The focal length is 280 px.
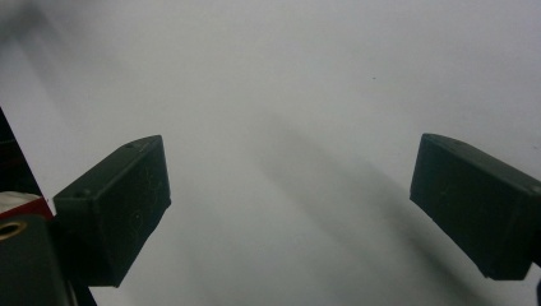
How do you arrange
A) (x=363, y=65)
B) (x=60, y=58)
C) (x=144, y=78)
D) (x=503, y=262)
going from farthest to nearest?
(x=60, y=58)
(x=144, y=78)
(x=363, y=65)
(x=503, y=262)

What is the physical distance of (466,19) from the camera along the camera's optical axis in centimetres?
13.8

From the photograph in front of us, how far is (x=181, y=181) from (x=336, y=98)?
0.10m

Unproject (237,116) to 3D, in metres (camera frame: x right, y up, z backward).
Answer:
(-0.019, 0.021, -0.162)

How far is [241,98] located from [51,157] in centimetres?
15.5

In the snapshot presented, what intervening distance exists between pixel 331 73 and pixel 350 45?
20 mm

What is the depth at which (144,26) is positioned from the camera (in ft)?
0.74

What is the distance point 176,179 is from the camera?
0.526 ft

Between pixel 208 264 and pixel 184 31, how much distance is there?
0.540 ft

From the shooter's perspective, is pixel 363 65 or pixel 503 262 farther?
pixel 363 65

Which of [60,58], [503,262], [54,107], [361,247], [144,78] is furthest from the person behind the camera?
[60,58]

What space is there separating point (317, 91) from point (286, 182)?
0.175ft

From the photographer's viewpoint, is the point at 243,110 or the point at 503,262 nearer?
the point at 503,262

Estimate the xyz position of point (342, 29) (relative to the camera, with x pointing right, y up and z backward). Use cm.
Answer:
(4.2, 7.1, -16.0)

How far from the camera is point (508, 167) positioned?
6.6cm

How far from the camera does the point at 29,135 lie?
0.22 meters

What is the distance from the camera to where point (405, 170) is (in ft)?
0.40

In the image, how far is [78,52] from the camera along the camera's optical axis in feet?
0.80

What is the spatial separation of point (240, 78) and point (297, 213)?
91 mm

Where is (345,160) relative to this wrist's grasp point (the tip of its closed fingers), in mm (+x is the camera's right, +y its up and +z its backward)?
(27, 3, -20)

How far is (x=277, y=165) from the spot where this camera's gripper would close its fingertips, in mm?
31

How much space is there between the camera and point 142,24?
0.742ft

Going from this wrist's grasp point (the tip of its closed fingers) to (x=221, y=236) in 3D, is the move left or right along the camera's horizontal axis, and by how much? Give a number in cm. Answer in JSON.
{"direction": "left", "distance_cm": 3.3}

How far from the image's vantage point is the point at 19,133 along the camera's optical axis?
229 millimetres

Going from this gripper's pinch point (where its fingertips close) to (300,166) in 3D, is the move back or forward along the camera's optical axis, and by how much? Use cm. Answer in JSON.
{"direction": "forward", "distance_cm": 2.6}

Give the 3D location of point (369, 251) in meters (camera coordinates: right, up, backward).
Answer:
(0.041, -0.041, -0.114)
